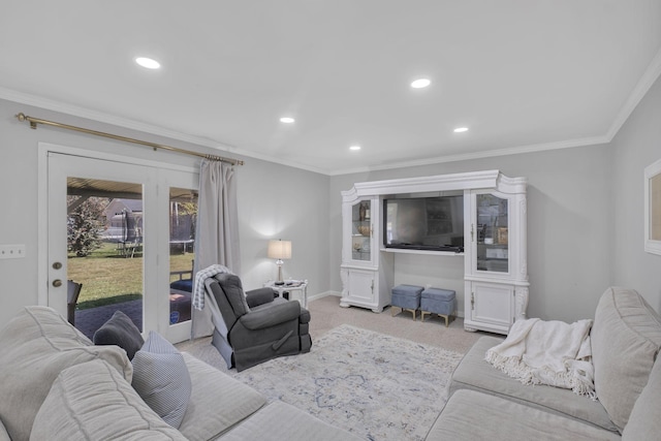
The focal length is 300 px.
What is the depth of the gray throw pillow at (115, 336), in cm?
159.7
